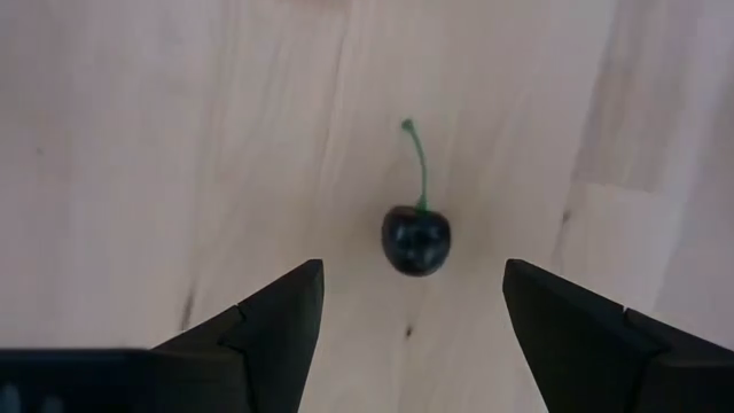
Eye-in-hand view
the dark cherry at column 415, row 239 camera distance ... 13cm
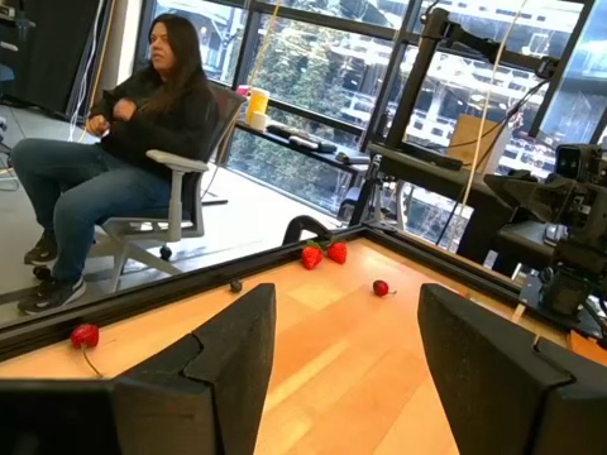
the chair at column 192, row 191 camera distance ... 146cm
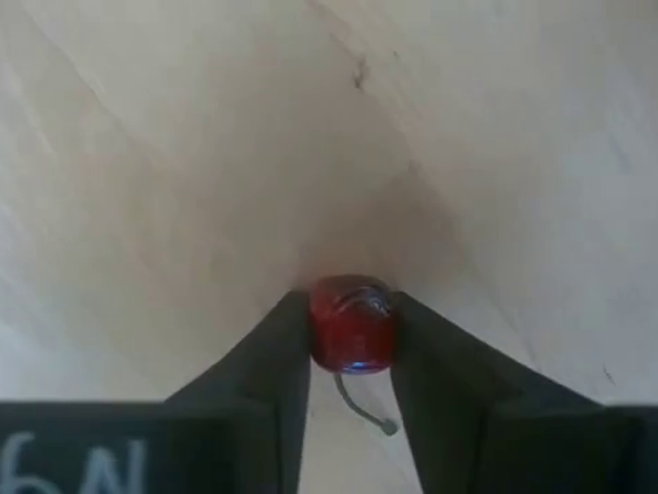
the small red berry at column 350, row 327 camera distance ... 9cm
